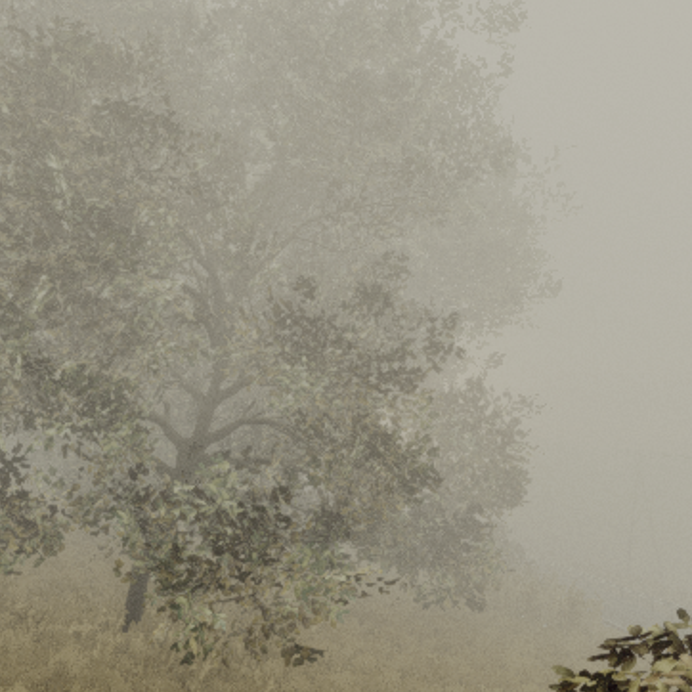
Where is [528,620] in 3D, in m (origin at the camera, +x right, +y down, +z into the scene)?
(7.33, 10.60, 24.21)

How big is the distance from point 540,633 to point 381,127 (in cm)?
1794

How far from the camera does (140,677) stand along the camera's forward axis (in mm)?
11404

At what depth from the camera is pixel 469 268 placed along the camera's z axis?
22.3m

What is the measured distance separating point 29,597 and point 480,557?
12.5 m

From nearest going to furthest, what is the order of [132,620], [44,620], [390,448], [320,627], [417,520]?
[390,448] < [44,620] < [132,620] < [320,627] < [417,520]

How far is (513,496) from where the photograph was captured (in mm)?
21113

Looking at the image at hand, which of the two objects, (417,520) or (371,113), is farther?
(417,520)

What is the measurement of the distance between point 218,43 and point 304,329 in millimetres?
6729

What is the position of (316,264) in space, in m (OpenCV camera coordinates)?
(-0.76, -2.57, 18.68)

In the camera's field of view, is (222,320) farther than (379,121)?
Yes

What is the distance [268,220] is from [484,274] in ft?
31.5

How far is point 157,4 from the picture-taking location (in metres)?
14.0

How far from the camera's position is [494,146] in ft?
53.7

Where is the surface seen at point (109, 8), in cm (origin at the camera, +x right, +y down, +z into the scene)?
(-493, -729, 1333)

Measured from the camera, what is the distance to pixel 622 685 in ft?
14.0

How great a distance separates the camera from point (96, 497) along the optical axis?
12.6 metres

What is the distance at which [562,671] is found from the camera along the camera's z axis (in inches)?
169

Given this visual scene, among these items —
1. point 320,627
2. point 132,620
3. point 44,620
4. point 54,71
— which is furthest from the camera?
point 320,627

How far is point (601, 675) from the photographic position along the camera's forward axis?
4209 millimetres

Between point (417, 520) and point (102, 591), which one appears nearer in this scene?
point (102, 591)

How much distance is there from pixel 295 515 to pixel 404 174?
26.4ft

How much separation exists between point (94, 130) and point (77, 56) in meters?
1.20
